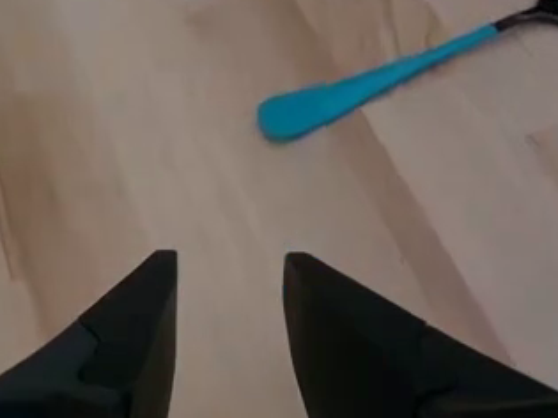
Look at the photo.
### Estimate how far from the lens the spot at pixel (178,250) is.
Roughly 20.0 cm.

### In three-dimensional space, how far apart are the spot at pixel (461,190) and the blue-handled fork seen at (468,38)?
Close to 6.3 cm.

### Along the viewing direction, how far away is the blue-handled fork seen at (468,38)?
Approximately 23.1 cm.

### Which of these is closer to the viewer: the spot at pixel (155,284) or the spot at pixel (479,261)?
The spot at pixel (155,284) is nearer the lens.

